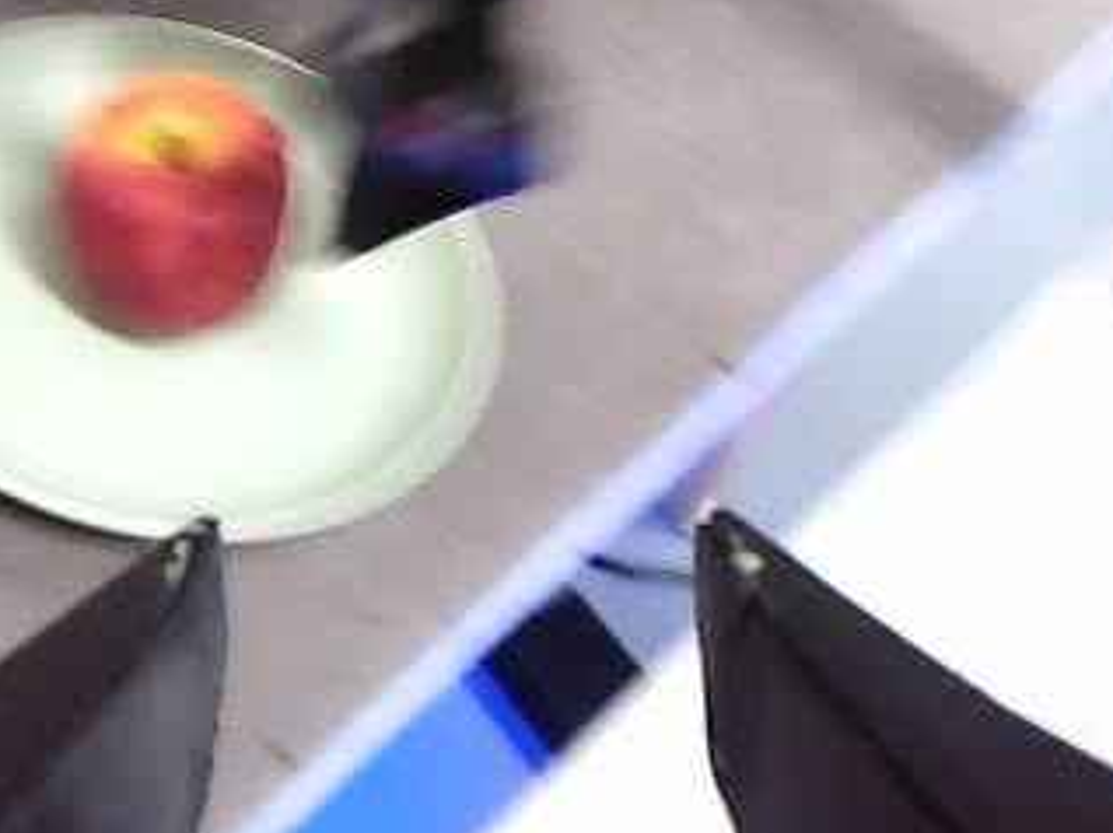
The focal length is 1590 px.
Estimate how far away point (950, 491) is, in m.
0.557
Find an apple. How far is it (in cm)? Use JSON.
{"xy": [176, 173], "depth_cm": 44.6}
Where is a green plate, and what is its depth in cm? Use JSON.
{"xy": [278, 421], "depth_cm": 47.5}
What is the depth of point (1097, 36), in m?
0.785
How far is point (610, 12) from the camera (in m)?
0.671
